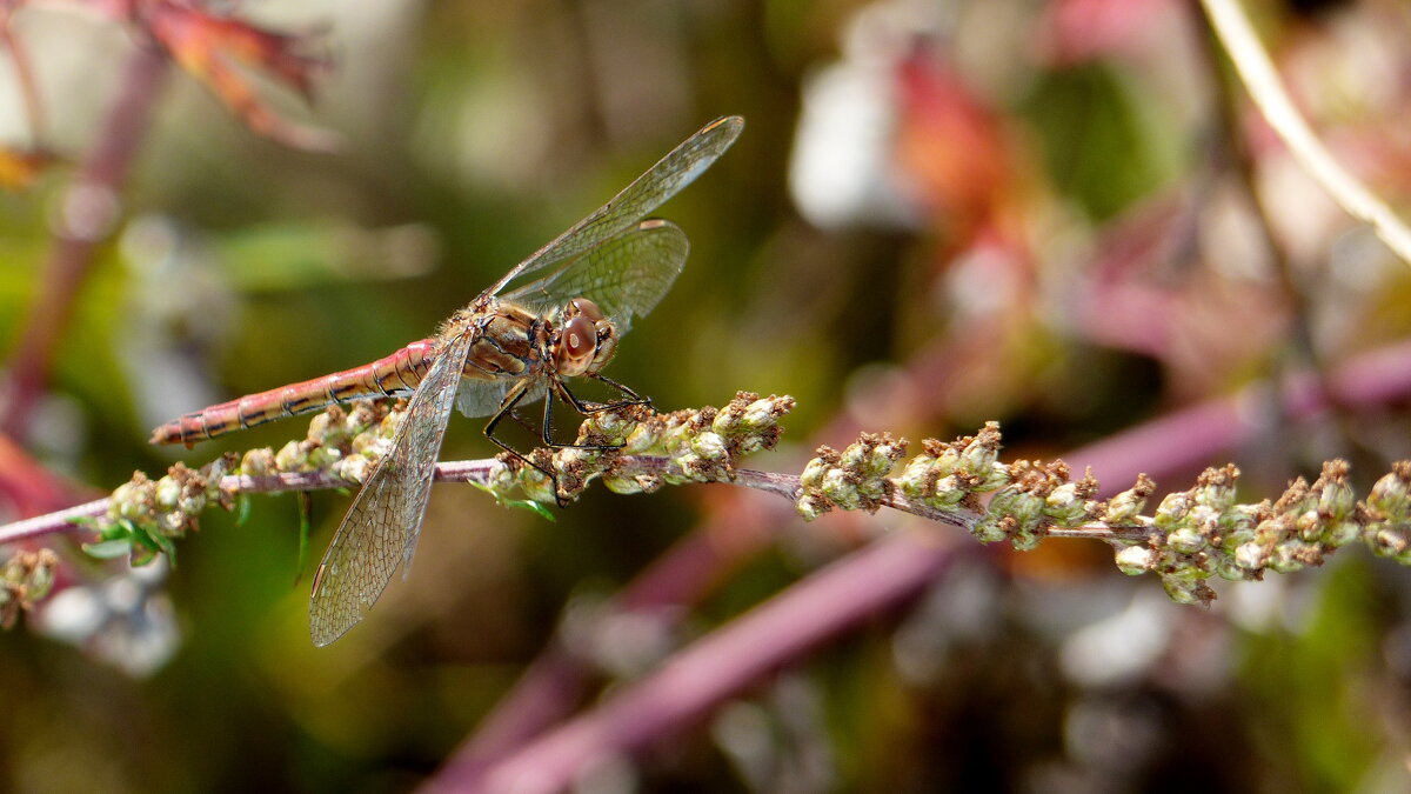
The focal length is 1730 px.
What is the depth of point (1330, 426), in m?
0.164
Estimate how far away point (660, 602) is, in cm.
18.2
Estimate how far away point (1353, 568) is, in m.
0.174
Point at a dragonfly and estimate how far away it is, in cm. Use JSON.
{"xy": [482, 371], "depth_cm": 13.7}
